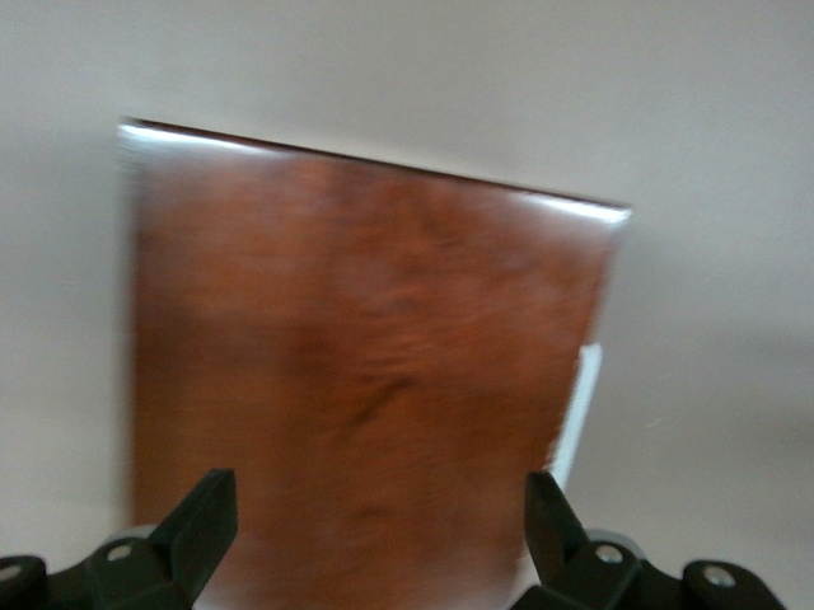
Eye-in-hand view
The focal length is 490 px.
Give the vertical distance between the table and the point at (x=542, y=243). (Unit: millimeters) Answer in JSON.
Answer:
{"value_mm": 211}
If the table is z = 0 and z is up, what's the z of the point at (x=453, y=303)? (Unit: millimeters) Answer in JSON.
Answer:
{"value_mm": 212}
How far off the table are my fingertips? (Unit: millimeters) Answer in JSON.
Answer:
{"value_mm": 330}
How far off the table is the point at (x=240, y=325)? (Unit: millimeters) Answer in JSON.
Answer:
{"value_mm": 212}
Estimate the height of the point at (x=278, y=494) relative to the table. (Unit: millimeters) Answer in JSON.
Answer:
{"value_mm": 213}
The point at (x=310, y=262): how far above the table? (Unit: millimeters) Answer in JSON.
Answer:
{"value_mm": 212}
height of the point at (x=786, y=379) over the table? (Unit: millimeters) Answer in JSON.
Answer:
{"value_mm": 0}
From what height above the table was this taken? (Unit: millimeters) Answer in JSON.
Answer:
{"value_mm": 472}
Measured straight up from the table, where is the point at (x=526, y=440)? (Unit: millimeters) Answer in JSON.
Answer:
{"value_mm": 213}
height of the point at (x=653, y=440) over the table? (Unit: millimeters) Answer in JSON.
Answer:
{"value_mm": 0}
